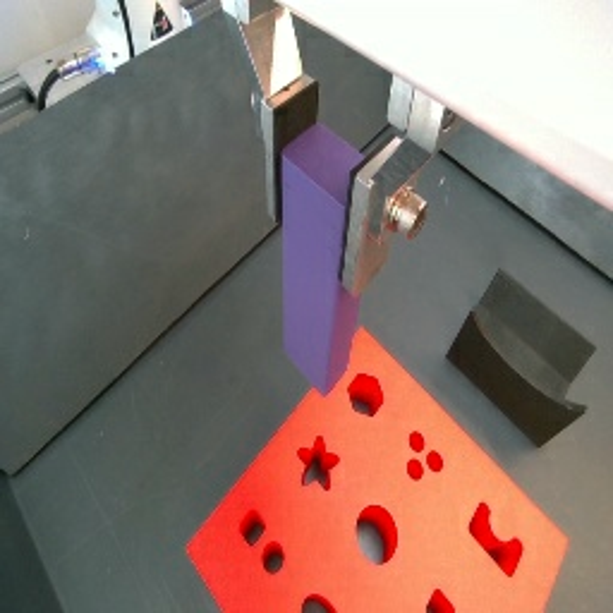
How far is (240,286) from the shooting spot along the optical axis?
47.4 centimetres

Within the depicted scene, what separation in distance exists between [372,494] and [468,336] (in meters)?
0.172

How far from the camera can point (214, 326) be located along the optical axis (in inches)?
17.64

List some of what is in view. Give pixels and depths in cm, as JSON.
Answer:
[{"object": "flat red board", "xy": [362, 492], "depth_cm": 32.4}]

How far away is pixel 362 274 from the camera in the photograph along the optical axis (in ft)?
0.445

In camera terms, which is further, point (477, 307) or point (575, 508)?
point (477, 307)

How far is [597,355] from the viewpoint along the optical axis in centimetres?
44.5

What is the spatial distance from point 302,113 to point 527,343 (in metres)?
0.420

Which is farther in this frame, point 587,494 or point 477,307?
point 477,307

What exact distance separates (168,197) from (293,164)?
33.0 centimetres

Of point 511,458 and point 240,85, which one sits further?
point 240,85

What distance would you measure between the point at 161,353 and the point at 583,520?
45.8 centimetres

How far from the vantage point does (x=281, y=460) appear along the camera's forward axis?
333 millimetres

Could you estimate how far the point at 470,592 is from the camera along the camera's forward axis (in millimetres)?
295

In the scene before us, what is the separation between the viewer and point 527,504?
32.4 cm

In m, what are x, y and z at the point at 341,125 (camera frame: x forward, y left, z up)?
(0.571, -0.064, 0.210)

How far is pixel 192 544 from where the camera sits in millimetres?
304

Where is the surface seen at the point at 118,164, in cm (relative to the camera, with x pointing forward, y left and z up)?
(39.5, 19.2, 11.6)
